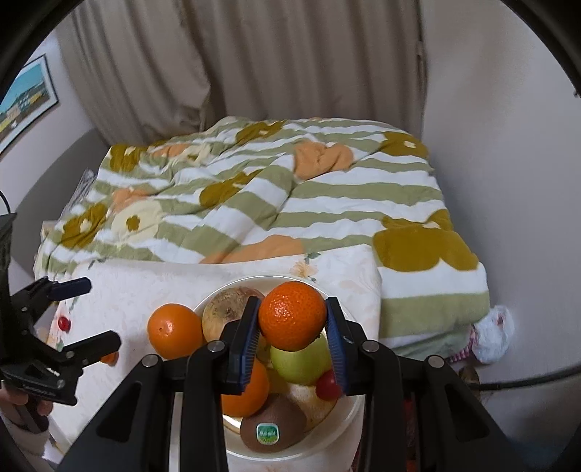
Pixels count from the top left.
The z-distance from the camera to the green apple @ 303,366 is 16.7 centimeters.
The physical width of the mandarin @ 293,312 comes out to 3.4 centimeters.
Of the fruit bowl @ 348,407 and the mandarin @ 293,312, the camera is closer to the mandarin.
